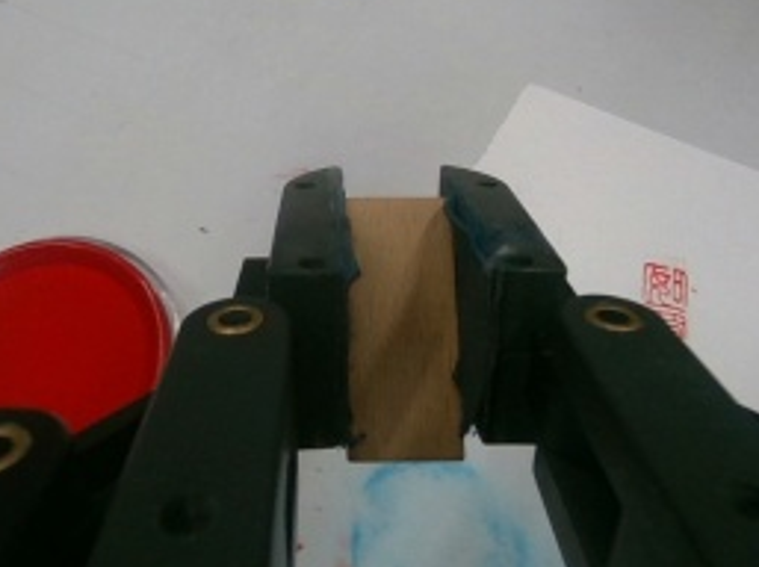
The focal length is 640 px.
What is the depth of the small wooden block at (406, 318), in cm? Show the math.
True size ≈ 3.9 cm
Edge pixels: (406, 199), (406, 459)
Apparent size = 459 - 199 = 260 px
Distance = focal length · true size / apparent size = 640 · 3.9 / 260 = 9.6 cm
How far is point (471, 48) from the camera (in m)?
0.234
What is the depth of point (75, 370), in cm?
17.7
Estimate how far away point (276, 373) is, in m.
0.068
